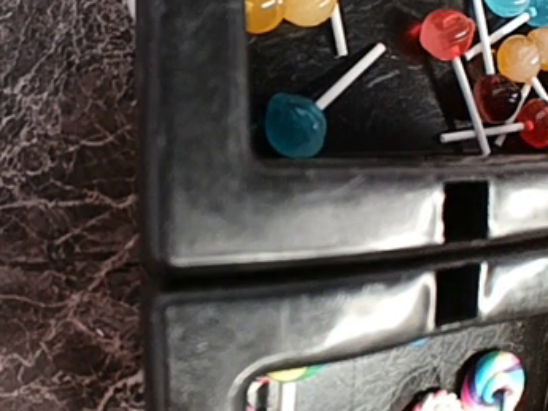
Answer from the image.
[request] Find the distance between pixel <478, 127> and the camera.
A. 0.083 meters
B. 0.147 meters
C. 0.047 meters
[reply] B
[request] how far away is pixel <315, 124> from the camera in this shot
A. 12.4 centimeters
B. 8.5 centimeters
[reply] A
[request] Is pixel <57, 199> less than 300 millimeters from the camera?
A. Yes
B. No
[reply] A
